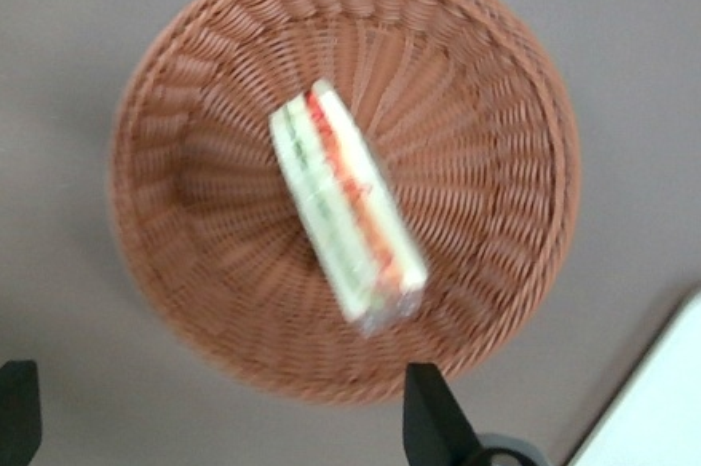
How far would my fingertips travel in a straight line to get to the basket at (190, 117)? Use millimeters.
Answer:
281
How far would my fingertips travel in a straight line to get to the sandwich? Use millimeters.
Answer:
193
